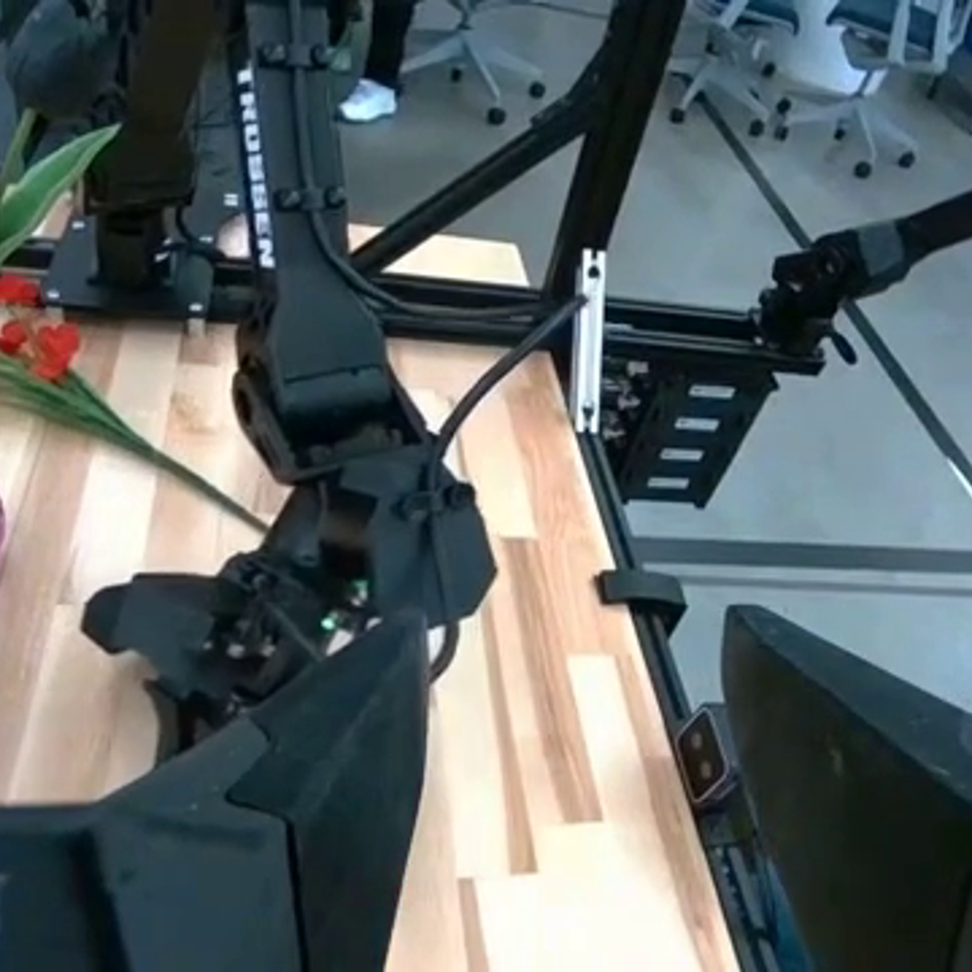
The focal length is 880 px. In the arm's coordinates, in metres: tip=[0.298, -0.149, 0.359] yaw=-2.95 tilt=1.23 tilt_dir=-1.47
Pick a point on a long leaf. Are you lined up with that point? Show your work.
Long leaf: pixel (41, 187)
Where the gripper would land if it went straight down: below the image
Offset right in the image ≈ -0.199 m
Offset up in the image ≈ 0.316 m
Image right, in the arm's axes = (cos(yaw), sin(yaw)) = (cos(-2.95), sin(-2.95)) = (-0.982, -0.190)
Image up, in the arm's axes = (-sin(yaw), cos(yaw)) = (0.190, -0.982)
Move = offset right × image right + offset up × image up = -0.199 × (-0.982, -0.190) + 0.316 × (0.190, -0.982) = (0.255, -0.273) m
Target = tip + move = (0.298, -0.149) + (0.255, -0.273) = (0.553, -0.422) m
Length of the move = √(0.255² + (-0.273)²) = 0.374 m
Lined up (within 0.02 m)? 0.374 ≥ 0.02, so no
